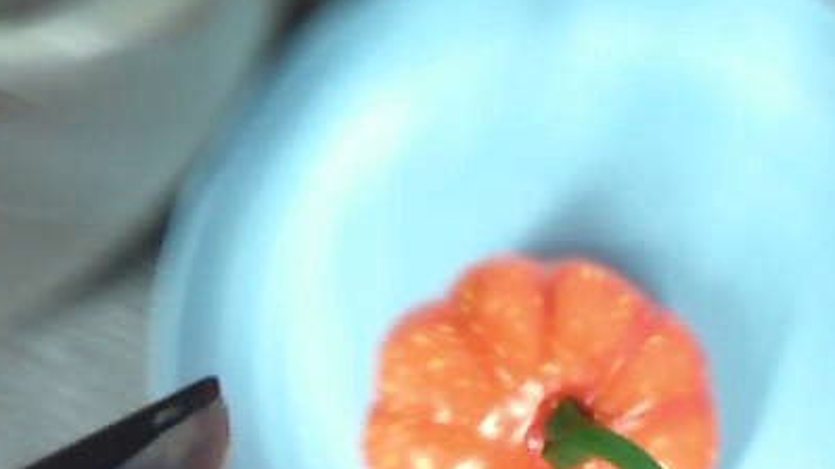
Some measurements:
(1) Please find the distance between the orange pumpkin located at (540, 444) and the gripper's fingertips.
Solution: 5.5cm in a straight line.
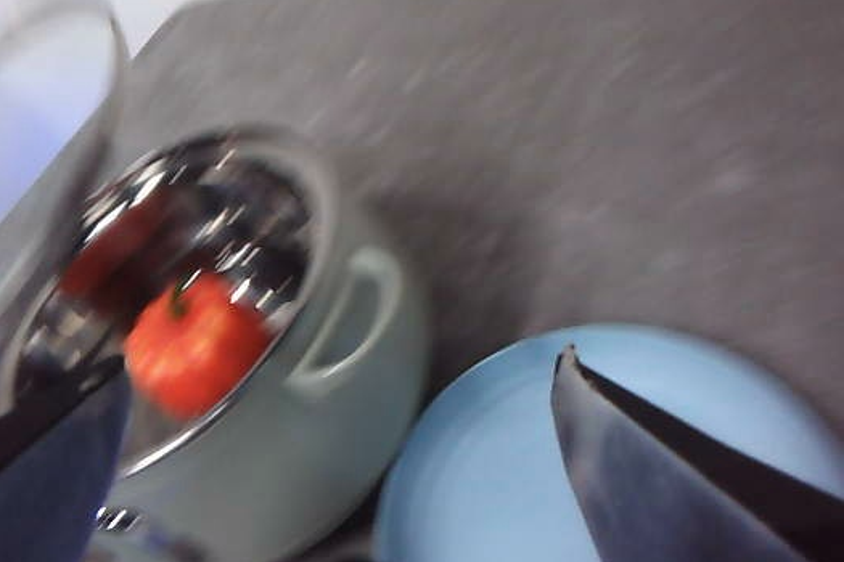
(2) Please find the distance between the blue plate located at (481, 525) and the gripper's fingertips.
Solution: 26.2cm in a straight line.
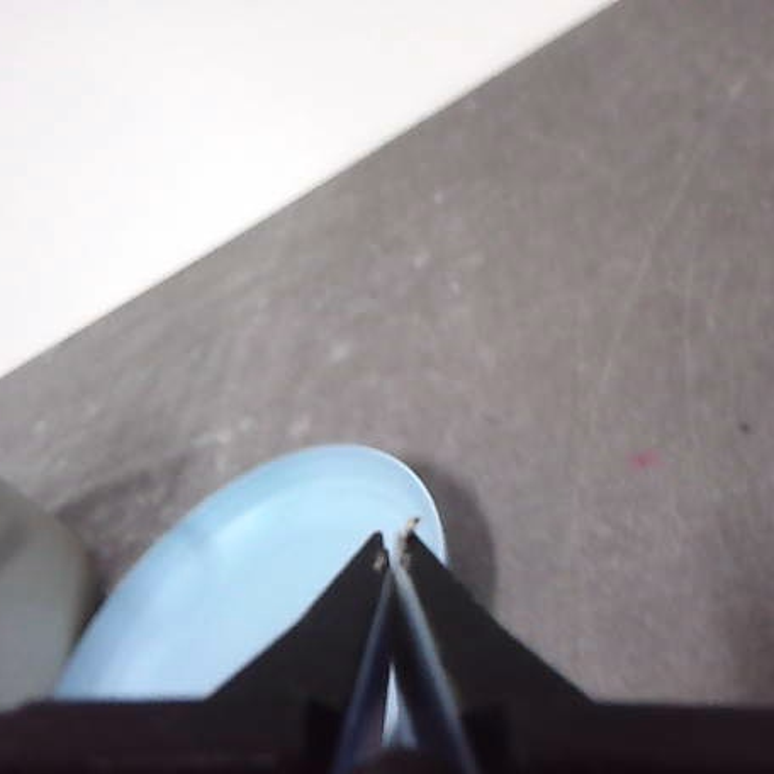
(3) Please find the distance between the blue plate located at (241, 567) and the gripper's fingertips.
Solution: 26.1cm in a straight line.
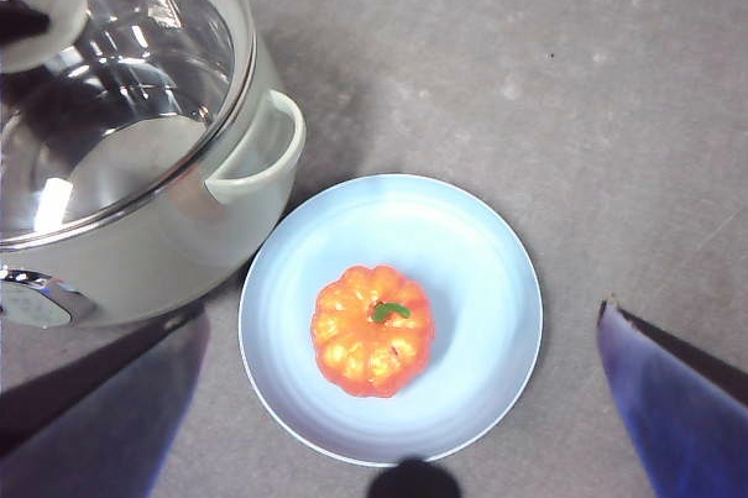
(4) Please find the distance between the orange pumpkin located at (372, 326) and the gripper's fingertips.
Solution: 20.5cm in a straight line.
